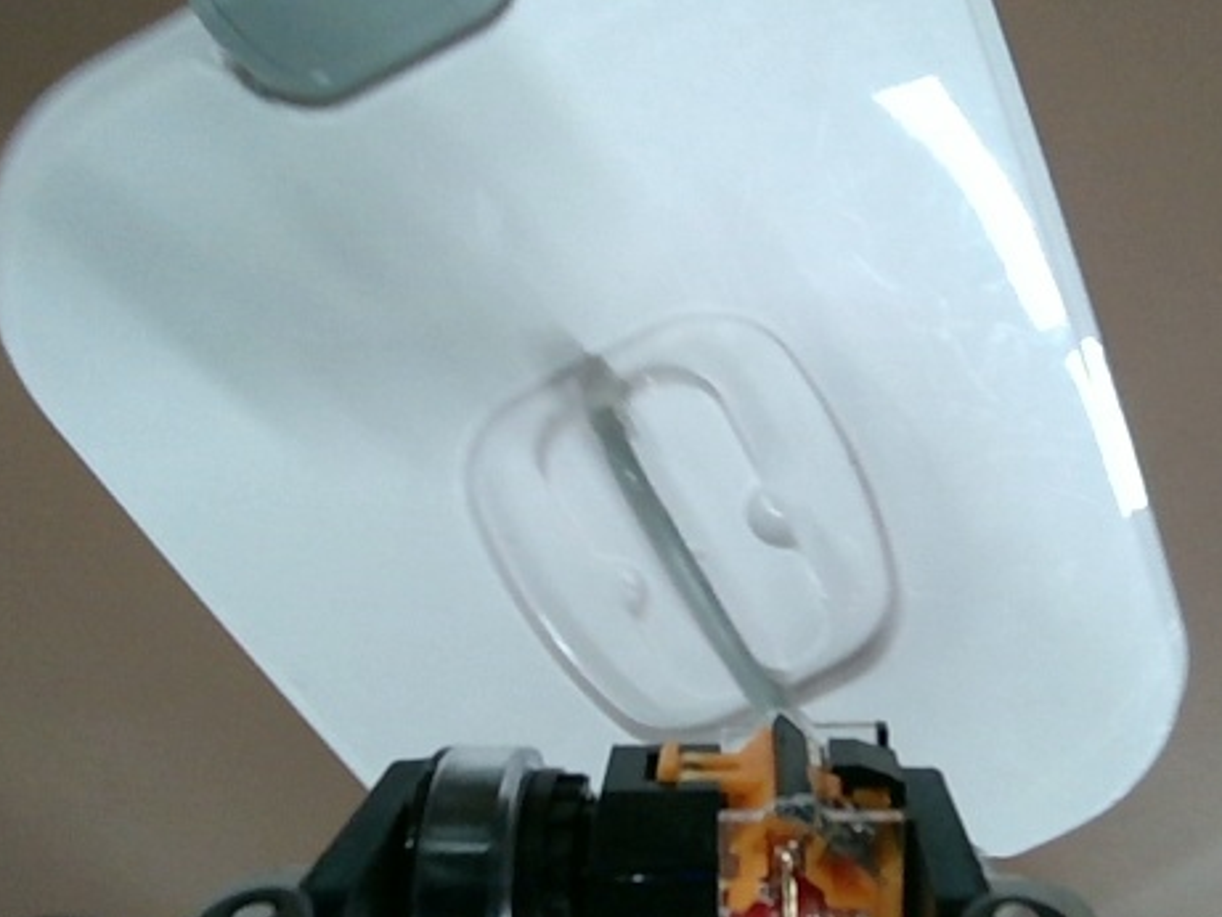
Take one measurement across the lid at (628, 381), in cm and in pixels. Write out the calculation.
Physical size: about 23.7 cm
Edge pixels: (146, 533), (1067, 244)
Apparent size = sqrt((1067 - 146)^2 + (533 - 244)^2) = 965 px
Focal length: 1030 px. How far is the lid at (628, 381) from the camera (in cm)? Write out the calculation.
Distance from the camera = focal length * physical size / apparent size = 1030 * 23.7 / 965 = 25.3 cm
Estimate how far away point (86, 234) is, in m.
0.216
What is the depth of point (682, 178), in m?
0.231
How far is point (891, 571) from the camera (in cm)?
28.7
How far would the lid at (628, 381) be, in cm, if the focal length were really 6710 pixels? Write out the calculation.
Distance from the camera = focal length * physical size / apparent size = 6710 * 23.7 / 965 = 164.8 cm
